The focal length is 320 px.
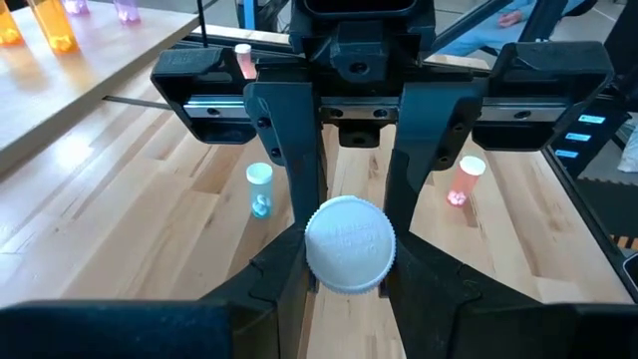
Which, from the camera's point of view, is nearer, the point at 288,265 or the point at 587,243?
the point at 288,265

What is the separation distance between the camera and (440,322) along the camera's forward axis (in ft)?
0.22

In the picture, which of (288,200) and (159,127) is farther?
(159,127)

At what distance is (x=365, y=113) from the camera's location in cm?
14.5

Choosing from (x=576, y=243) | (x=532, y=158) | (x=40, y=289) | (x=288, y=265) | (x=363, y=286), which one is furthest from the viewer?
(x=532, y=158)

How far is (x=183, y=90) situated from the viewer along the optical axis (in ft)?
0.49

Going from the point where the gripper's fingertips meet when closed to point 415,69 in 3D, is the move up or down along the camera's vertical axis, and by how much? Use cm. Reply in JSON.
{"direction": "up", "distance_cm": 6.6}

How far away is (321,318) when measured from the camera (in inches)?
11.40

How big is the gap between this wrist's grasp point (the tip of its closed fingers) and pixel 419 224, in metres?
0.29

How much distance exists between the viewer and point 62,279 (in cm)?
29.8

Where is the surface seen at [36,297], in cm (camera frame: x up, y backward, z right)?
(-10.3, -28.5, -25.4)

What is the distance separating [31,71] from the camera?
0.905 ft

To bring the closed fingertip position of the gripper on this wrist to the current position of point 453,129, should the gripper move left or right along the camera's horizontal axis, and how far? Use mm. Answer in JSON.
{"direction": "right", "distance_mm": 46}

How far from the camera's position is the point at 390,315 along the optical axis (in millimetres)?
296

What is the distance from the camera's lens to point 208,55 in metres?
0.14

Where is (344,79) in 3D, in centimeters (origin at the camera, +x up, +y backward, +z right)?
(4.4, -13.7, 1.0)

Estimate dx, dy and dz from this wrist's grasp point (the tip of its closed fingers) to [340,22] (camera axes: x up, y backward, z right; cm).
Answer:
(8.1, -1.5, -0.3)

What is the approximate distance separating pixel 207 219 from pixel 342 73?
283mm

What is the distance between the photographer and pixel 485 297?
6.0 cm

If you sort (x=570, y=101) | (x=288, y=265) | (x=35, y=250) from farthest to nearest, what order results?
(x=35, y=250) > (x=570, y=101) > (x=288, y=265)

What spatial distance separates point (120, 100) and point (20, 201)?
0.756ft

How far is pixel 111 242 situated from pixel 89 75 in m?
0.17

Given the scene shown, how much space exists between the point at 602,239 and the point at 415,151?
0.39 meters

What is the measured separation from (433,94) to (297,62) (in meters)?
0.06

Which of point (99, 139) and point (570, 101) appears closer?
point (570, 101)

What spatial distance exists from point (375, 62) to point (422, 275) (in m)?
0.08

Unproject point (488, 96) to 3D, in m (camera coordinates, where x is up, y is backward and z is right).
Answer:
(0.037, -0.137, 0.072)
